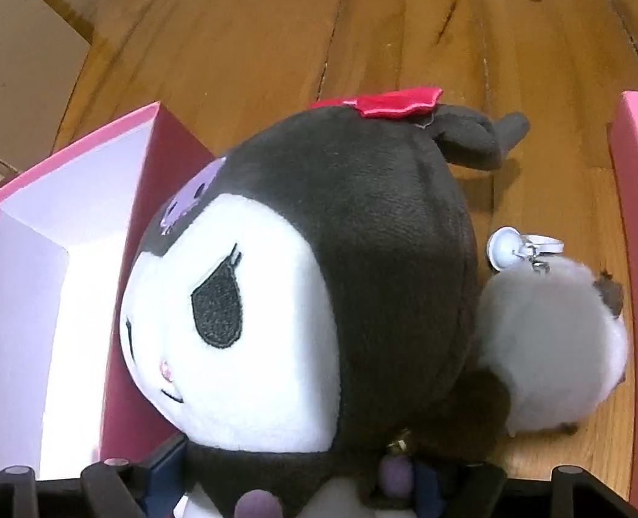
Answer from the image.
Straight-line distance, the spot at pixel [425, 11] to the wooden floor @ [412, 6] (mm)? 15mm.
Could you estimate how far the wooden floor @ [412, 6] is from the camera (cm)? 34.6cm.
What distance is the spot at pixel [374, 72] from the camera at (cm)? 32.2cm.
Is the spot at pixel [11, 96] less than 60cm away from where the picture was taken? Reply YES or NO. YES.
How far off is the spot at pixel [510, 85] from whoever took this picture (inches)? 10.8in.
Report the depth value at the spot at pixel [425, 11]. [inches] 13.3in.
